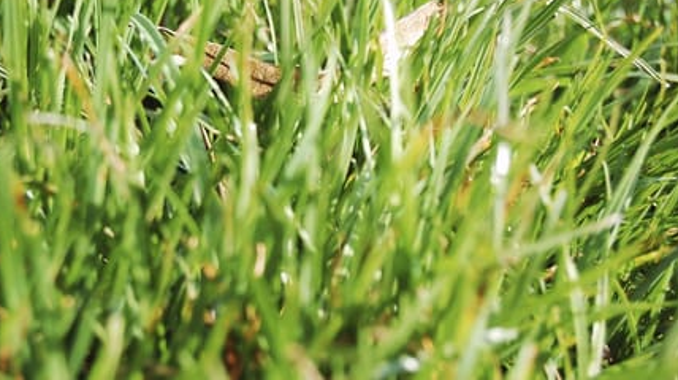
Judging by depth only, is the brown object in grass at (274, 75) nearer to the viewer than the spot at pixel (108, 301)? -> no
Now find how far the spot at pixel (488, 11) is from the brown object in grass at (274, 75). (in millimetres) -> about 64 millimetres
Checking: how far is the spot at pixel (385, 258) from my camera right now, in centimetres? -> about 37.1 centimetres
